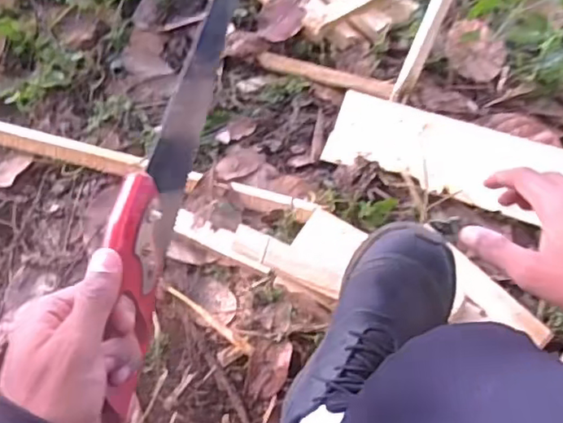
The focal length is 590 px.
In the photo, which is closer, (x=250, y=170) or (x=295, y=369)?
(x=295, y=369)

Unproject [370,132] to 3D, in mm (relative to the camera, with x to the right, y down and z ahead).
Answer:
(115, -103, 769)

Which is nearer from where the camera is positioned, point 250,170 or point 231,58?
point 250,170

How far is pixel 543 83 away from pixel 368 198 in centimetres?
28.1

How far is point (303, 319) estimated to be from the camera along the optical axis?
2.103ft

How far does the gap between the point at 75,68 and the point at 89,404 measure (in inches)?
23.52

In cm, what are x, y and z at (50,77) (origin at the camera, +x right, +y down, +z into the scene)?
(-29.6, -17.1, 73.3)

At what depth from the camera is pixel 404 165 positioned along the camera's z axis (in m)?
0.75

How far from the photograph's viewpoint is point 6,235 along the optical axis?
0.70m

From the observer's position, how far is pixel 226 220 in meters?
0.72

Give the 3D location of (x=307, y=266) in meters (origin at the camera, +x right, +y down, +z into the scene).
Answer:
(0.027, 0.057, 0.620)

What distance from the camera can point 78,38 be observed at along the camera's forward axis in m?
0.82

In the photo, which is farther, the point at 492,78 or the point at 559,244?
the point at 492,78

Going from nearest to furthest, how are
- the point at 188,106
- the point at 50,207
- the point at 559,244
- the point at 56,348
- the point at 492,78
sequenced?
the point at 56,348
the point at 559,244
the point at 188,106
the point at 50,207
the point at 492,78

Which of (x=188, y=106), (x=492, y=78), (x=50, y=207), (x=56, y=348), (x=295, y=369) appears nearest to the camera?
(x=56, y=348)

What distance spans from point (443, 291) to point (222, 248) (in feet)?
0.84

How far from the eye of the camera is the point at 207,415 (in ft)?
2.07

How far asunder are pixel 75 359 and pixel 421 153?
55.1 centimetres

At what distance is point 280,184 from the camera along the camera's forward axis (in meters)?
0.74

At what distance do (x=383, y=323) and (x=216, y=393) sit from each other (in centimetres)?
21.1

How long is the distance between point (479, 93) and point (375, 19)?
0.19 metres

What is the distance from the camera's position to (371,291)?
1.773ft

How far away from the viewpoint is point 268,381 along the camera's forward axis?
639mm
